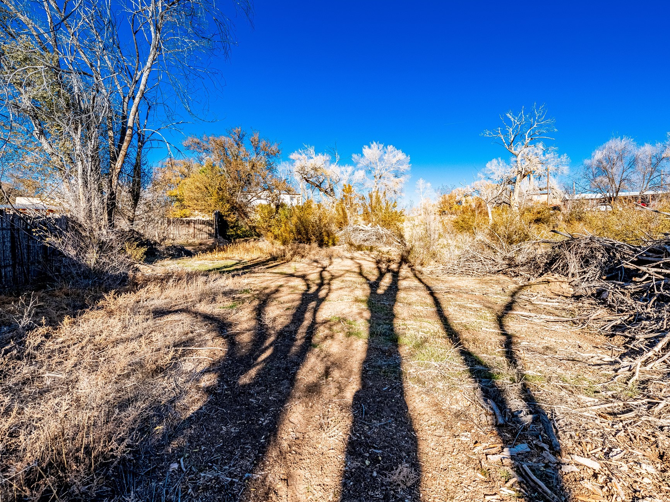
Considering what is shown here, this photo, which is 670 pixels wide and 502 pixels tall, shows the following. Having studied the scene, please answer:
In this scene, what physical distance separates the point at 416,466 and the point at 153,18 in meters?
10.4

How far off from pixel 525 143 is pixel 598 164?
55.6 ft

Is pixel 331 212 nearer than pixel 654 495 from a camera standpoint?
No

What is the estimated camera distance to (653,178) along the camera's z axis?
939 inches

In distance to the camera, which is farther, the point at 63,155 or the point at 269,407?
the point at 63,155

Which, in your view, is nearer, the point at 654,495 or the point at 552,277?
the point at 654,495

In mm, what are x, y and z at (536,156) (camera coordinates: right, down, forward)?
(13175, -6178, 19043)

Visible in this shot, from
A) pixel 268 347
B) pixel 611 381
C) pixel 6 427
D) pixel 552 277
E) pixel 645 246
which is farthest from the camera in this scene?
pixel 552 277

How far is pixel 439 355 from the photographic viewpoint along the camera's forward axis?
3457 millimetres

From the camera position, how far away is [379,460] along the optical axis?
2.05 metres

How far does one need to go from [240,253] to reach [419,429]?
10.5m

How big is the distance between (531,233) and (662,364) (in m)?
6.85

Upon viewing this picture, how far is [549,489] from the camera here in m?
1.72

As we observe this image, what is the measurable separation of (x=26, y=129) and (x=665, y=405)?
216 inches

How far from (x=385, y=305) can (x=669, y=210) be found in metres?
9.55

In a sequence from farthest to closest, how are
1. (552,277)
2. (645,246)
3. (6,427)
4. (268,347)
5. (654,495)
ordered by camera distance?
(552,277)
(645,246)
(268,347)
(6,427)
(654,495)

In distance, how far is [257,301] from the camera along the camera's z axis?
18.9 ft

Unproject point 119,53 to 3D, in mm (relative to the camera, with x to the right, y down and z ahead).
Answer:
(-4970, -4620, 7549)

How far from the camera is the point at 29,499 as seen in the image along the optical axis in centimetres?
173

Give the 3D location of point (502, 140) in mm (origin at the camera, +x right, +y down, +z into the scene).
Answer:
(10527, -6905, 18373)

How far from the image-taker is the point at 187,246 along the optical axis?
15.9 meters

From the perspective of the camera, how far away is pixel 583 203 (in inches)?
695

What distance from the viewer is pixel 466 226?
39.5ft
